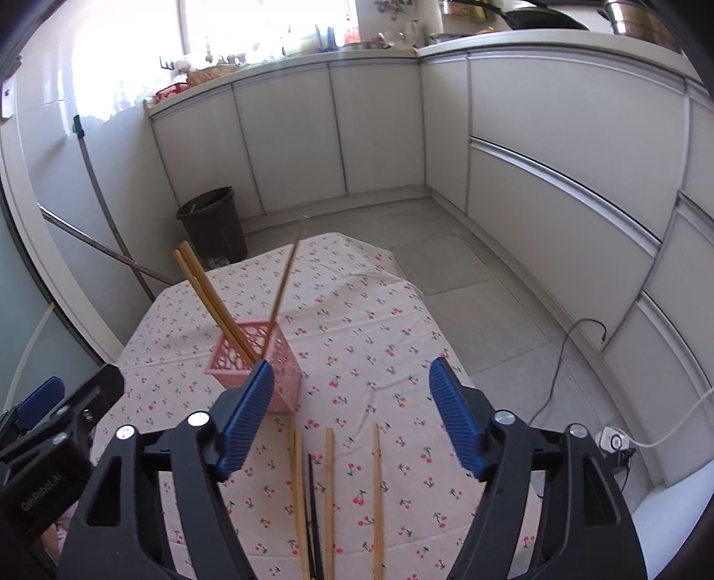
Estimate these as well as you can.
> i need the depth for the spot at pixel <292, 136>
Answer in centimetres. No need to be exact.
100 centimetres
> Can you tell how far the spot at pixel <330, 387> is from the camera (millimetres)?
334 millimetres
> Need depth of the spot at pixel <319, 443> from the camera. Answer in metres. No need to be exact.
0.28 metres
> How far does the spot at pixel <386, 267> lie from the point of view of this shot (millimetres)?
563 millimetres
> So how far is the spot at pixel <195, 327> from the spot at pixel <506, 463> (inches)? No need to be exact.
20 inches
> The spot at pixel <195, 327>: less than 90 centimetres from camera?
Yes
